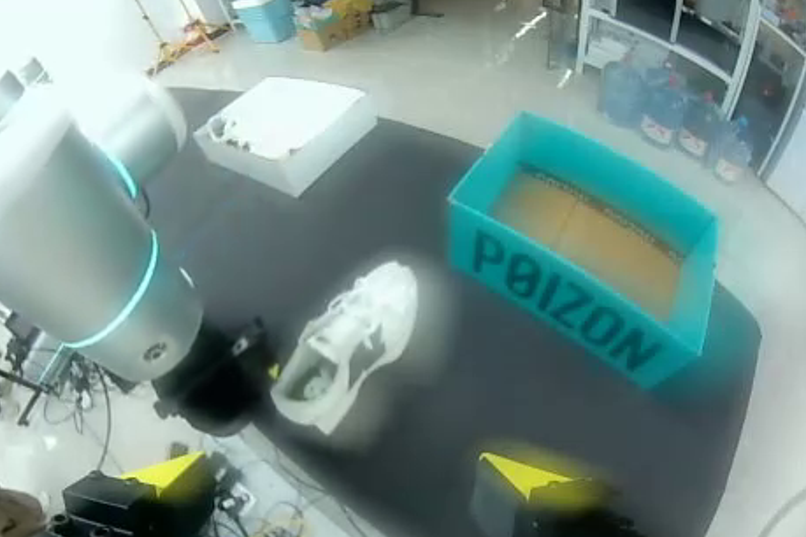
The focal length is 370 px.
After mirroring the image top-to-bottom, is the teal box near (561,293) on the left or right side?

right

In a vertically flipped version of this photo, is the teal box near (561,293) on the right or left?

right

